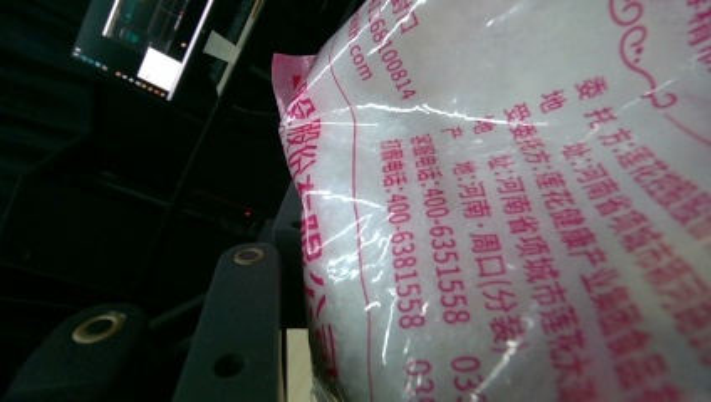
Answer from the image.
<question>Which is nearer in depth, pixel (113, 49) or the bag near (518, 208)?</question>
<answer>bag near (518, 208)</answer>
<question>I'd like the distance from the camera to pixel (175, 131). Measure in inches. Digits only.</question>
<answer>78.5</answer>
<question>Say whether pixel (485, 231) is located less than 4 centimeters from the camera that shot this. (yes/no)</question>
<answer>no</answer>
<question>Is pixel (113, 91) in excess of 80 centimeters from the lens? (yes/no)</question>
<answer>yes</answer>
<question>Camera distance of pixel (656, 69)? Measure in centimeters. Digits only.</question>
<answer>7.0</answer>
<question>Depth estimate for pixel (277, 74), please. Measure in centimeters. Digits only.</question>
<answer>13.0</answer>
